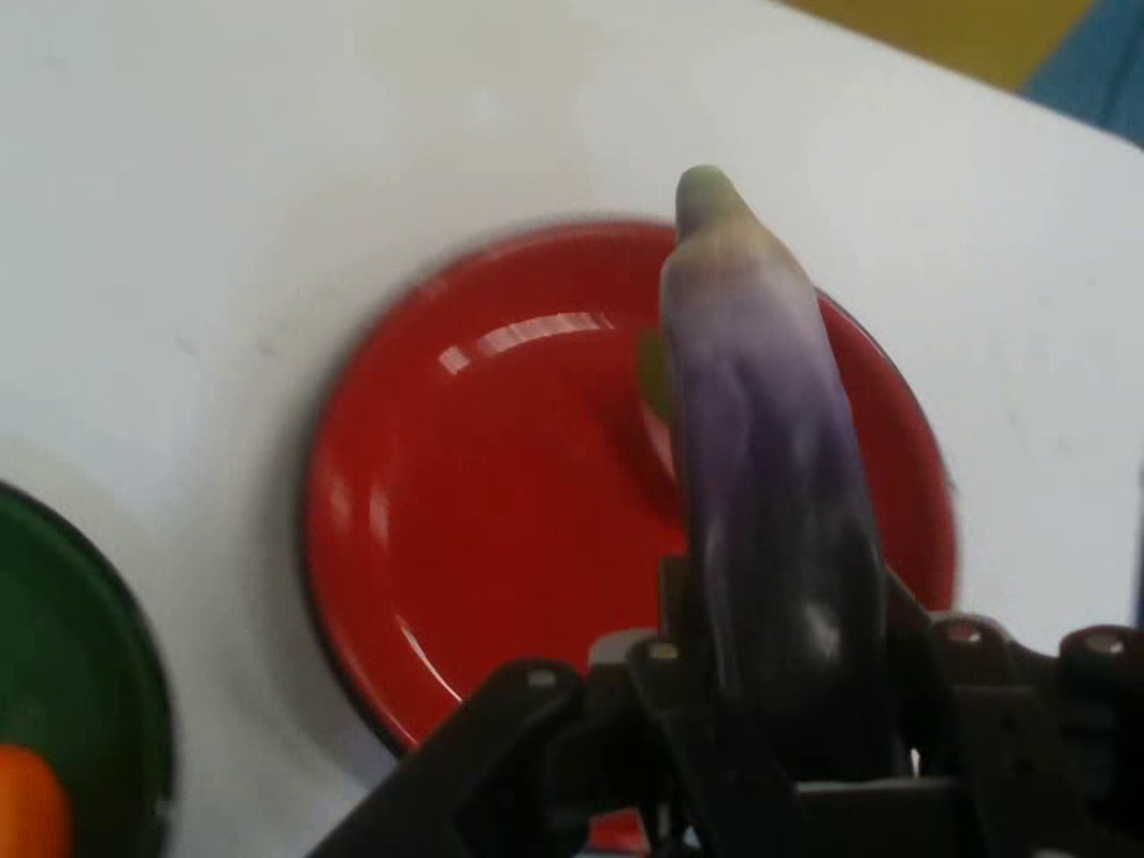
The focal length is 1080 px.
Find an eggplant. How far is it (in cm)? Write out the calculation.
Position in the image: (771, 485)
Edges: (685, 492), (860, 457)
Size in the image = √((860 − 685)² + (492 − 457)²) = 178 px
Real size ≈ 2.5 cm
Distance from the camera = focal length × real size ÷ size in the image = 1080 × 2.5 ÷ 178 = 15.2 cm
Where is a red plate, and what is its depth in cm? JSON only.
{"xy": [485, 535], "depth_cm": 40.4}
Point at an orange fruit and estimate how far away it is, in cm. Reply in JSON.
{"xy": [29, 805], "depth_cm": 30.9}
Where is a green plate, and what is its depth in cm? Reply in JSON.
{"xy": [72, 699], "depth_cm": 34.5}
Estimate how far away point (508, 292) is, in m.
0.43
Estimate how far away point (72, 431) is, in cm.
39.3
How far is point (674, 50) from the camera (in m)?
0.52
